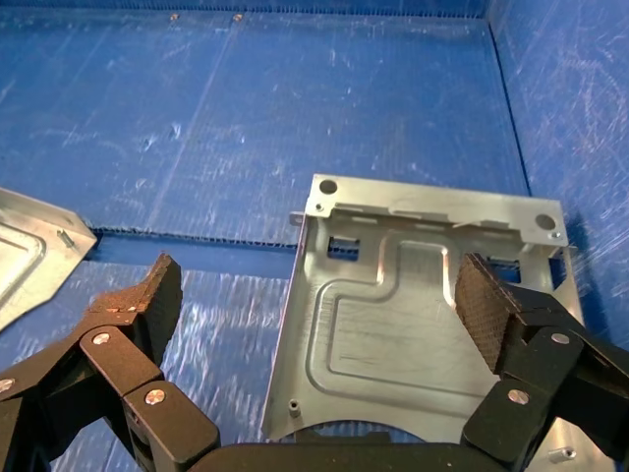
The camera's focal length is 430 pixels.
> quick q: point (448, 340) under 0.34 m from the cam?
yep
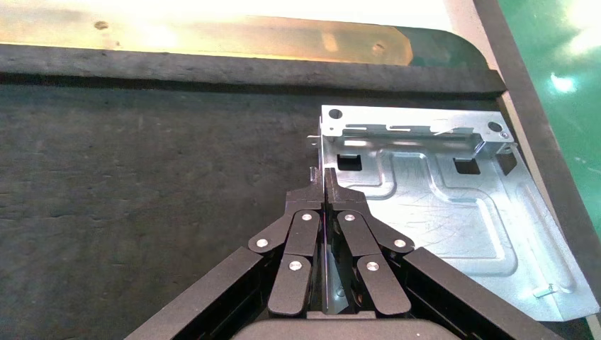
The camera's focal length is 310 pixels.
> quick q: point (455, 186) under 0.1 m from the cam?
nope
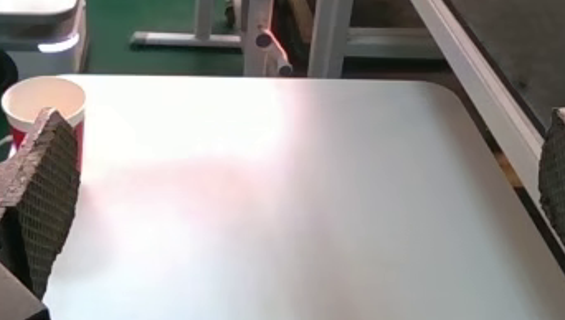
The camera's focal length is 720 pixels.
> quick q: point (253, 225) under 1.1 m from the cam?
yep
